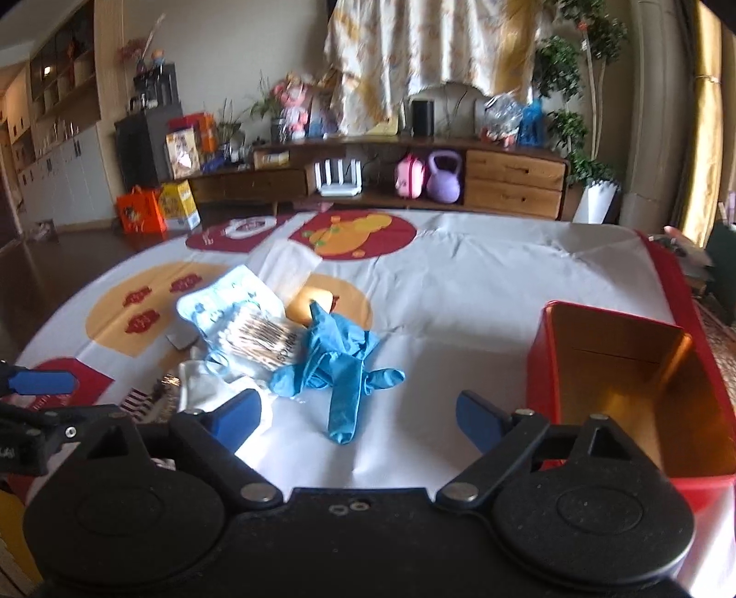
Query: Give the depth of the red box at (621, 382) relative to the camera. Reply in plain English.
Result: The z-distance from the camera to the red box at (621, 382) is 0.264 meters.
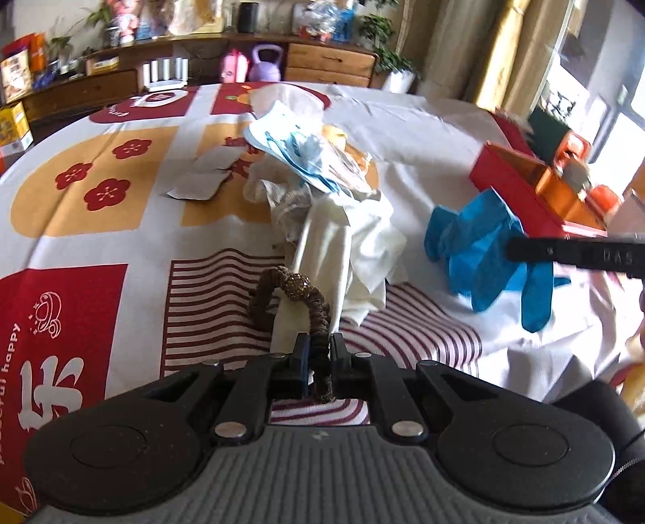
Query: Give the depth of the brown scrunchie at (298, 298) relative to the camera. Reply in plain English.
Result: The z-distance from the camera to the brown scrunchie at (298, 298) is 0.156 meters.
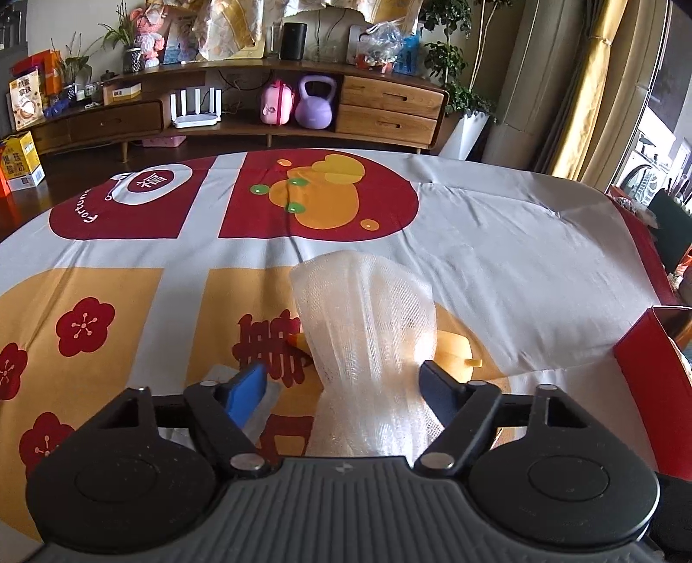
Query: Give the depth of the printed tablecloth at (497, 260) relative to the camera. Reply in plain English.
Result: The z-distance from the camera to the printed tablecloth at (497, 260) is 0.310 meters.
